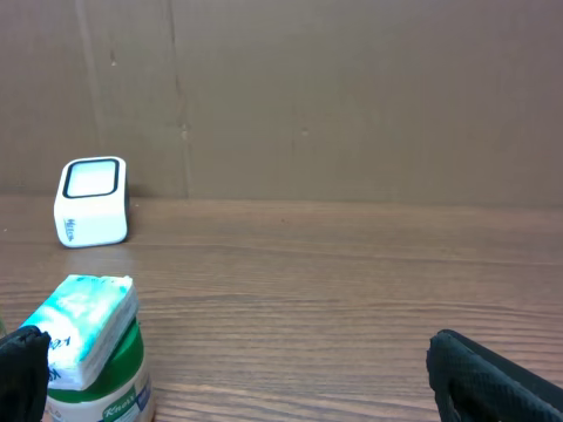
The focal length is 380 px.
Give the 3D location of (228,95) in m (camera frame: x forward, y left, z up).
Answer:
(0.567, 0.081, 0.174)

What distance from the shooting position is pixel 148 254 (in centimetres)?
47.7

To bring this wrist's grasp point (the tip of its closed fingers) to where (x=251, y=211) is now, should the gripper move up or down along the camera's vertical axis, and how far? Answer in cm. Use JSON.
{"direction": "up", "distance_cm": 3.4}

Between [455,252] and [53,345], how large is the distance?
457 millimetres

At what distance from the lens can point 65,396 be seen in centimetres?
20.1

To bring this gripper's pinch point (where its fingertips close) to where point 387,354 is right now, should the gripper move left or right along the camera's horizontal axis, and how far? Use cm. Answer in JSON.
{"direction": "right", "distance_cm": 10.1}

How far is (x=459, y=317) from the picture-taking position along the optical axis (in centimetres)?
39.0

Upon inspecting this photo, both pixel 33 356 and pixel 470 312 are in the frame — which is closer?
pixel 33 356

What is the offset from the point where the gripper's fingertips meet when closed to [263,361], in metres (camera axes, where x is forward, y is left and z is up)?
(0.233, 0.007, -0.095)

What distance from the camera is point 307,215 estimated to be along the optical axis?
588 millimetres

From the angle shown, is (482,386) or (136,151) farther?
(136,151)

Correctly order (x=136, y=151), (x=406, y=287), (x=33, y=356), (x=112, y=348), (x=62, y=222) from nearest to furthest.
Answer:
(x=33, y=356) < (x=112, y=348) < (x=406, y=287) < (x=62, y=222) < (x=136, y=151)

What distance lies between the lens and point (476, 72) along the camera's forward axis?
0.540 meters

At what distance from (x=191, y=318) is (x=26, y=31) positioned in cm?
51.1

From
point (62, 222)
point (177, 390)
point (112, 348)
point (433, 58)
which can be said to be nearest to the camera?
point (112, 348)

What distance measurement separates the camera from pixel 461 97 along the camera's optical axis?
0.555 meters

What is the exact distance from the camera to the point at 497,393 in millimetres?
76

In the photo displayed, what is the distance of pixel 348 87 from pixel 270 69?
0.116 m

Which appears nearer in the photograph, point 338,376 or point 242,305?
point 338,376

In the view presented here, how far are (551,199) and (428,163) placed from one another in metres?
0.198

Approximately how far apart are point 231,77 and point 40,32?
0.982 feet

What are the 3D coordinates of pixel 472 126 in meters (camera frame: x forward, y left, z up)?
(0.572, -0.273, 0.123)

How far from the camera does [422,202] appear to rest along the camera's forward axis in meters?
0.626

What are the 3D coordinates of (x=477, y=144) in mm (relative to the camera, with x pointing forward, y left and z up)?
(583, -287, 98)

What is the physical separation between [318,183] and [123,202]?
0.986 feet

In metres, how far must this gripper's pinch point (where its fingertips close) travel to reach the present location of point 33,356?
0.049

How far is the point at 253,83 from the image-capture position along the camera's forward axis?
55.8 cm
